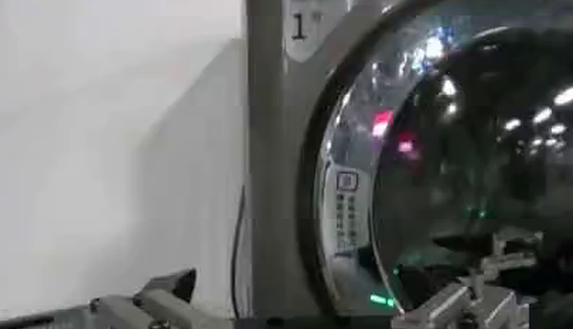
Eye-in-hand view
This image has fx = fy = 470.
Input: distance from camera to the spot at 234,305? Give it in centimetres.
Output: roughly 130.1 cm
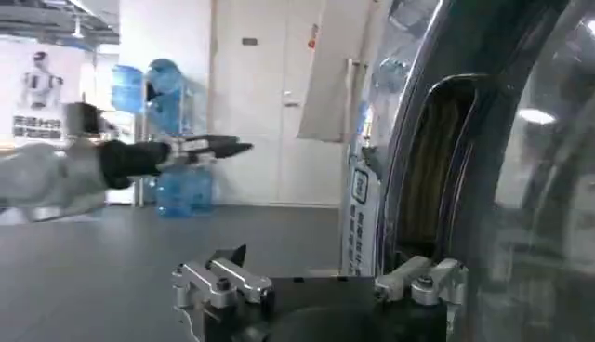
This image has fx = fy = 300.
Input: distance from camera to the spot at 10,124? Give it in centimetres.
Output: roughly 226.3 cm
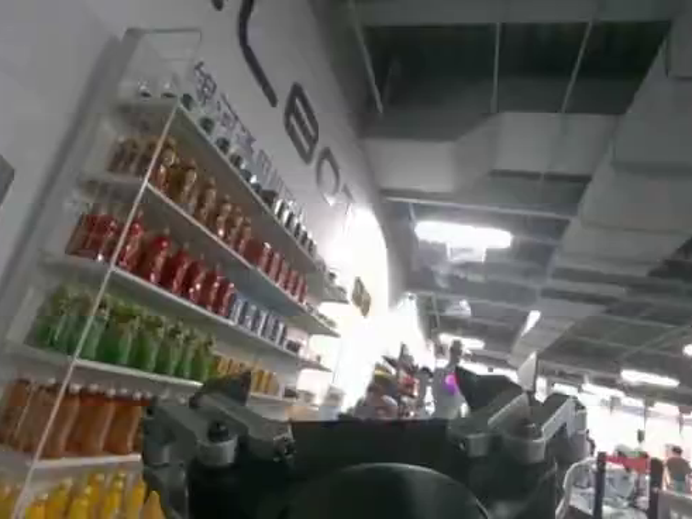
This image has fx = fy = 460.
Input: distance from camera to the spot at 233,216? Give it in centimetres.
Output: roughly 221.0 cm
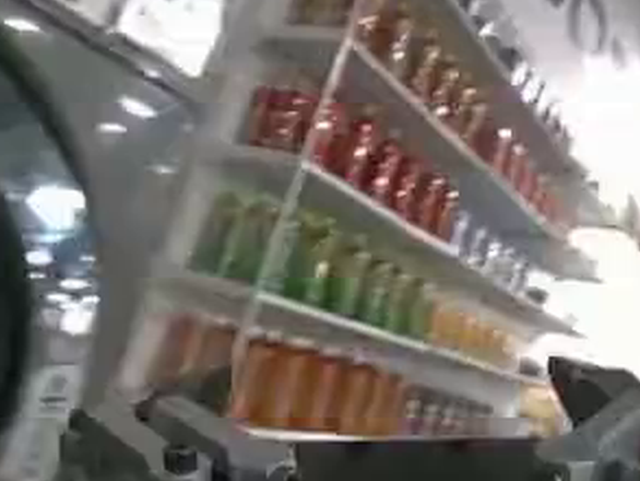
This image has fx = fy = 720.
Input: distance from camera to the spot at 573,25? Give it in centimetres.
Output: roughly 366.0 cm
